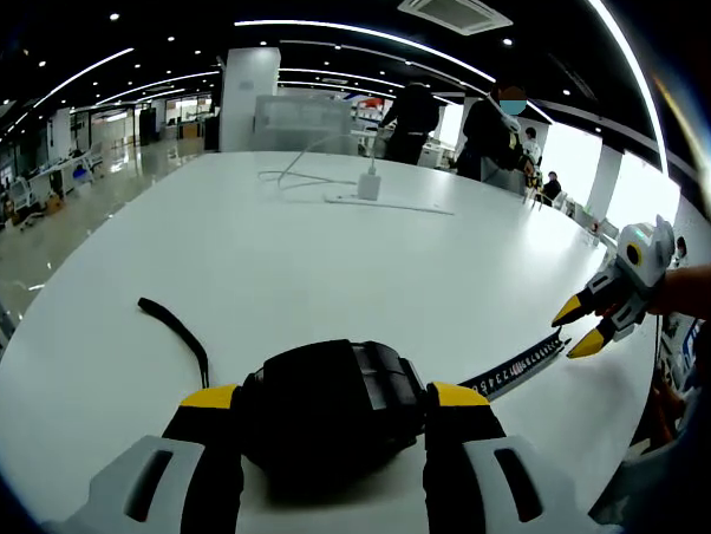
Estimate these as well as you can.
Input: Of the spot at (456, 86) and the spot at (487, 238), which one is farther from the camera?
Output: spot at (456, 86)
Input: Of the spot at (452, 345) and the spot at (506, 191), which one is farther from the camera?
Output: spot at (506, 191)
Input: Of the spot at (339, 78) and the spot at (234, 249), which one is farther from the camera?
Output: spot at (339, 78)
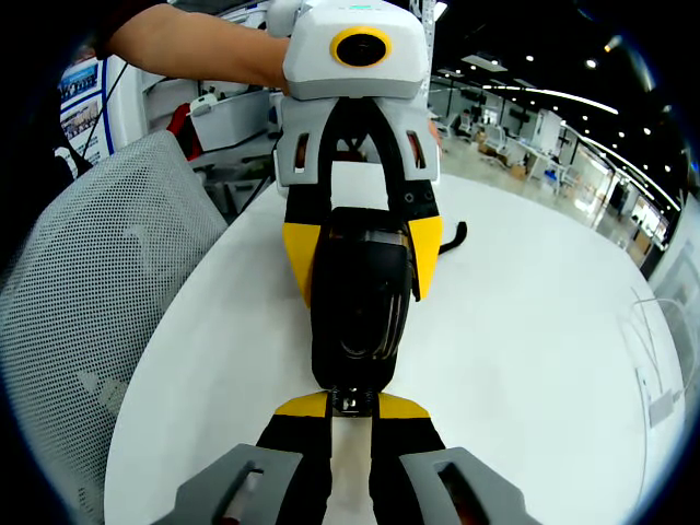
Input: Of the spot at (510, 417) and the spot at (463, 141), which one is farther from the camera?
Output: spot at (463, 141)
Input: Of the spot at (550, 315) and the spot at (187, 183), which one is farther from the camera?
Output: spot at (187, 183)
Input: Of the spot at (434, 154) and the spot at (485, 121), which one is farther from the camera?
Output: spot at (485, 121)
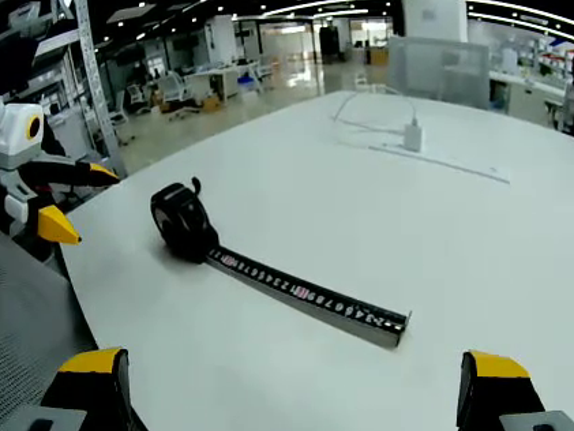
Input: Of the spot at (145, 101) and the spot at (113, 334), which one is farther from the camera?
Output: spot at (145, 101)
Input: Of the spot at (411, 349) and the spot at (306, 47), which one is farther from the camera?
Output: spot at (306, 47)
Input: Of the spot at (451, 164) and the spot at (458, 53), which one is farther from the camera?
Output: spot at (458, 53)
